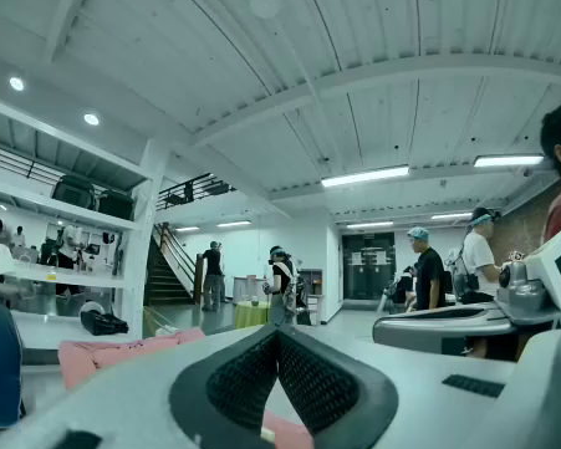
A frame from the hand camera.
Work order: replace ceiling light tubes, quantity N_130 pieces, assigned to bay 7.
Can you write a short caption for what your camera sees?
A wide-angle view of a busy, white-ceilinged workspace with a staircase, shelves and several people standing about.
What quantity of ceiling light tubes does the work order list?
The work order lists a quantity of N_130 pieces.
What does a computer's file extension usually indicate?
The file's type or format
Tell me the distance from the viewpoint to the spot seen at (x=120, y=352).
0.47m
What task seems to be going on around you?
People seem to be standing around and working in a large indoor space, some of them wearing headgear, but the exact task isn't clear.
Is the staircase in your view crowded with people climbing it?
No, nobody can be seen climbing the staircase.
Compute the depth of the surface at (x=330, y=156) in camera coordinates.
2.68m
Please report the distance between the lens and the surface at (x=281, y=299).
2.03m
